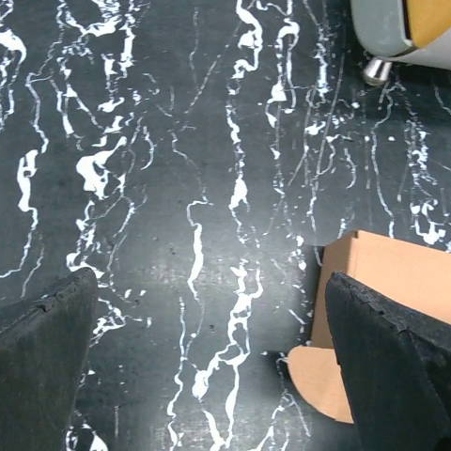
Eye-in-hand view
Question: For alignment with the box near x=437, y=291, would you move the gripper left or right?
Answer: right

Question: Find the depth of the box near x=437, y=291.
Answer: roughly 31.7 centimetres

